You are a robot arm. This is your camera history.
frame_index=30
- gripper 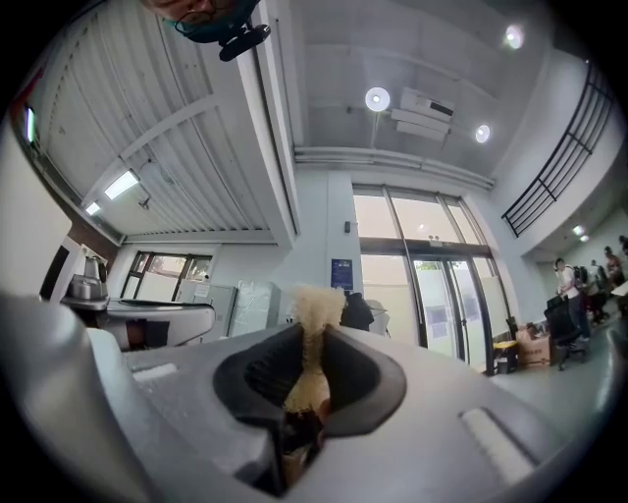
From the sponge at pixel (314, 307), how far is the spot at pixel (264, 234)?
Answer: Roughly 7.8 ft
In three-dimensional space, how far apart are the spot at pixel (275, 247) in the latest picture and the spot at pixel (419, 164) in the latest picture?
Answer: Roughly 13.8 ft
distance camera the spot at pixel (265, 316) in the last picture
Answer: Roughly 4.7 ft
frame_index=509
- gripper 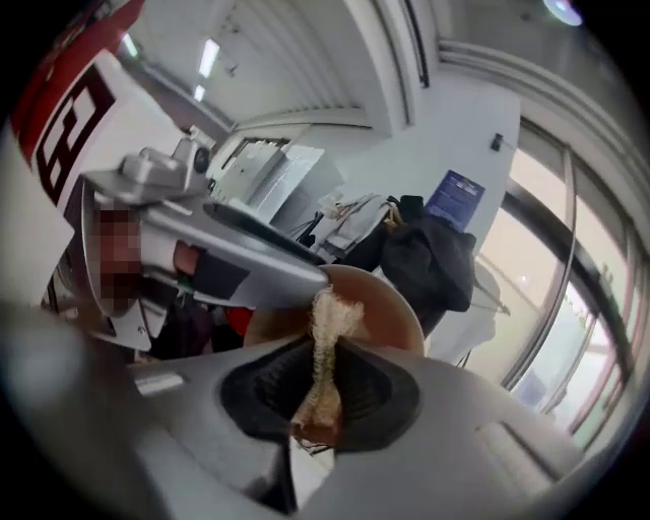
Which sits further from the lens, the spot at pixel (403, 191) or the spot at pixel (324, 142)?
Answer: The spot at pixel (324, 142)
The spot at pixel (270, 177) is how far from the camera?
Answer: Roughly 3.8 ft
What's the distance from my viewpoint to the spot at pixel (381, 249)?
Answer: Roughly 1.9 ft
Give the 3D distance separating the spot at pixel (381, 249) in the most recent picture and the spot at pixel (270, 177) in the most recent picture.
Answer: Roughly 3.6 ft
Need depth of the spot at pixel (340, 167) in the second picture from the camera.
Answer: Roughly 4.3 ft
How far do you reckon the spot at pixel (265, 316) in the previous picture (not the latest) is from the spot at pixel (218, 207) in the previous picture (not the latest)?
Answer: Roughly 5.7 ft
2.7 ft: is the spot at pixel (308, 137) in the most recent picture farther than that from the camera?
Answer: Yes
